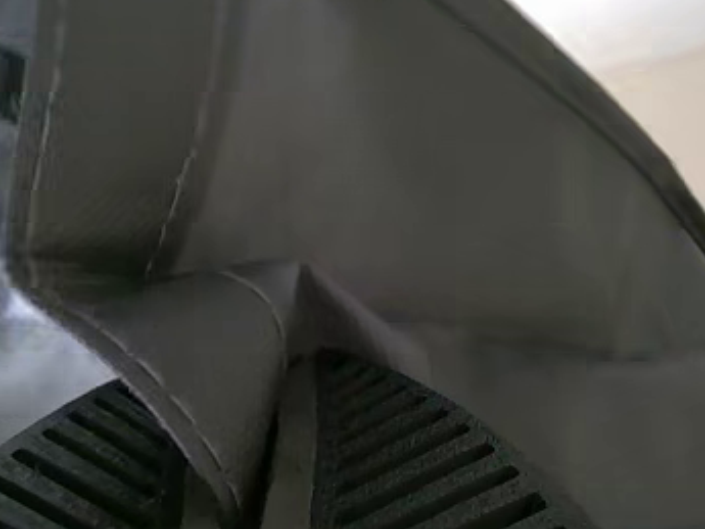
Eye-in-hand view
(1) Taking depth into account, what's the distance between the spot at pixel x=182, y=497 and the spot at pixel x=701, y=190?
Solution: 44.7 centimetres
(2) closest to cam between the spot at pixel x=701, y=190 and the spot at pixel x=170, y=481?
Solution: the spot at pixel x=170, y=481
(3) Who's farther from the camera here, the spot at pixel x=182, y=497 or the spot at pixel x=671, y=1?
Solution: the spot at pixel x=671, y=1
(4) I want to know how far the spot at pixel x=166, y=513 is from the camera.
Solution: 8.2 centimetres
